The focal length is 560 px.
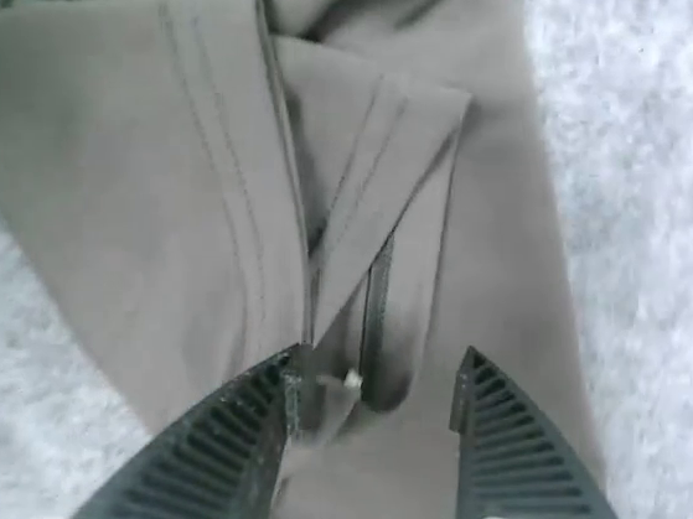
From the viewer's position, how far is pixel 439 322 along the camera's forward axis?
0.16 m

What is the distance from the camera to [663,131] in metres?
0.16

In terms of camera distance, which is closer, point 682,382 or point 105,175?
point 105,175

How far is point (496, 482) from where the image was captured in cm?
8.7

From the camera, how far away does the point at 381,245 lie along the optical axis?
0.15 metres

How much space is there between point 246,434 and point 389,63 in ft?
0.32

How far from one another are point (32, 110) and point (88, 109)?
0.01m

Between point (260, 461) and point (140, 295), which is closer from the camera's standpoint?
point (260, 461)

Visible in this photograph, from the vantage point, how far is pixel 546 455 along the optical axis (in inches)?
3.63

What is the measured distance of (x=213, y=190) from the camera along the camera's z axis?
144 mm

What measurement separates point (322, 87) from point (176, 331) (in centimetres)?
7.7

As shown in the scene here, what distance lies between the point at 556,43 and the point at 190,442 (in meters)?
0.13

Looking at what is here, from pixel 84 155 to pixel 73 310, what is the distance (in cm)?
4.7

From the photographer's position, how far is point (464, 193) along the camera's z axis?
156 millimetres

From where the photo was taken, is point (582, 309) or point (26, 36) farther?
point (582, 309)

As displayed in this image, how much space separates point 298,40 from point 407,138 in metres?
0.04

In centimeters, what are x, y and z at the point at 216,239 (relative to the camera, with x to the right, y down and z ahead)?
(-3.4, -0.5, 14.8)

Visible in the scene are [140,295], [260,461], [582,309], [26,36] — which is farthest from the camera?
[582,309]

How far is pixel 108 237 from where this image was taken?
0.490ft

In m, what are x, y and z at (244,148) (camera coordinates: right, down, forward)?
(-0.025, -0.028, 0.141)

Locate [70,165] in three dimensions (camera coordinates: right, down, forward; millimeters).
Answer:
(-70, -24, 143)

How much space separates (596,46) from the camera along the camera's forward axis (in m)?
0.15

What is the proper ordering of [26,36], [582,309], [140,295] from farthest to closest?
[582,309], [140,295], [26,36]
